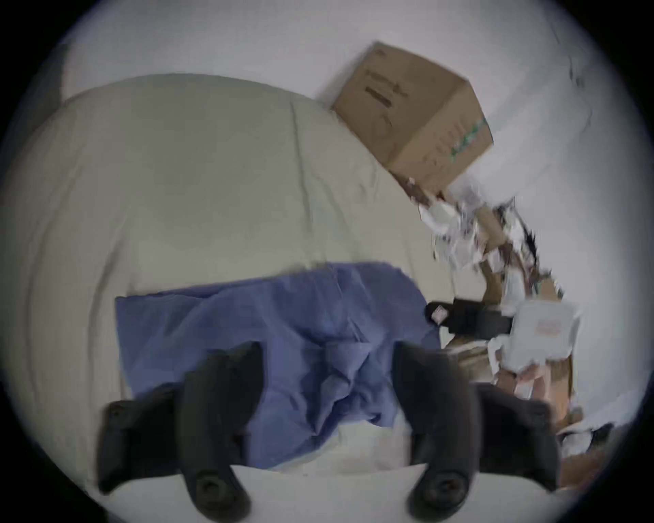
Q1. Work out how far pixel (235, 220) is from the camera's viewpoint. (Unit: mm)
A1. About 227 mm.

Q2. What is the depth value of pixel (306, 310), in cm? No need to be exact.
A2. About 20 cm.

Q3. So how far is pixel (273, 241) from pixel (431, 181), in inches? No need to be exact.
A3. About 36 in.

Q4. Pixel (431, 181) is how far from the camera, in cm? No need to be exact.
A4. About 84 cm.

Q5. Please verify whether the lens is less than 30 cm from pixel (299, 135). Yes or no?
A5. No.

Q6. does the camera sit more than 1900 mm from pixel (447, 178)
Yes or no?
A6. No.

